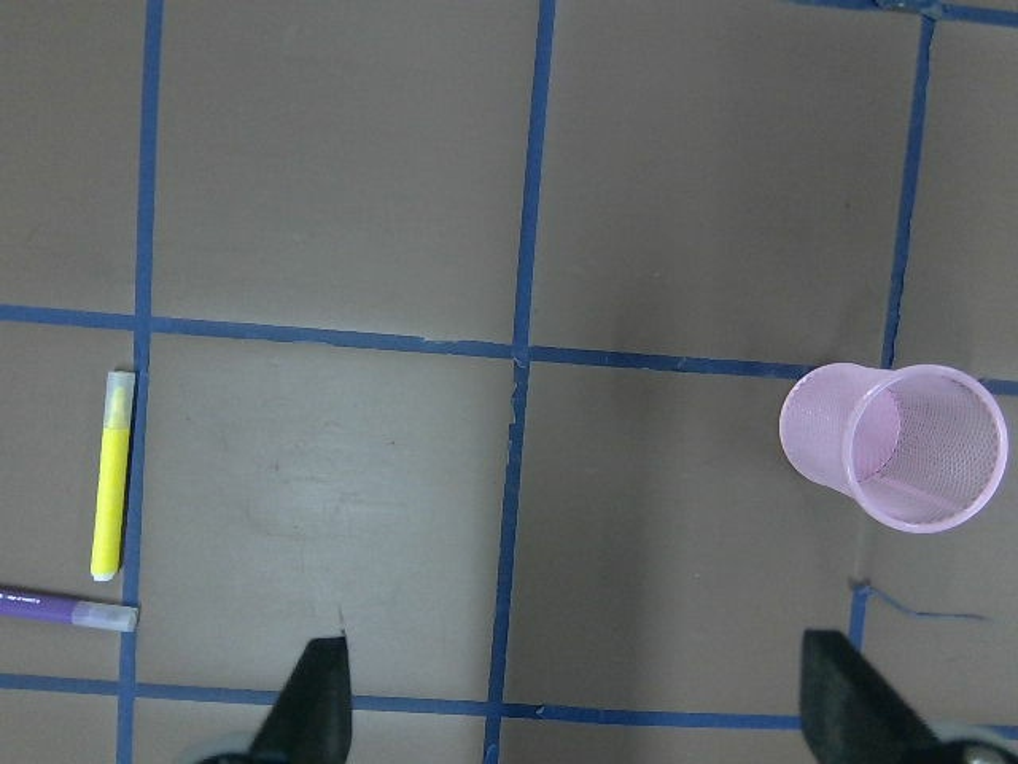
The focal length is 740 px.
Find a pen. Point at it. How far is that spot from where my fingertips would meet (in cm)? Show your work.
Where the fingertips would meet: pixel (570, 649), depth ≈ 16.0 cm
Pen: pixel (115, 452), depth ≈ 46.3 cm
Ahead = object depth - fingertip depth = 46.3 - 16.0 = 30.3 cm
Right of the fingertips ≈ -26.4 cm
Down from the fingertips ≈ -1.3 cm
Total distance = sqrt(ahead^2 + right^2 + down^2) = sqrt(30.3^2 + (-26.4)^2 + (-1.3)^2) = 40.2 cm
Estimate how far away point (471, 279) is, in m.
0.47
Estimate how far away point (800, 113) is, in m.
0.47
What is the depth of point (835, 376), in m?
0.46
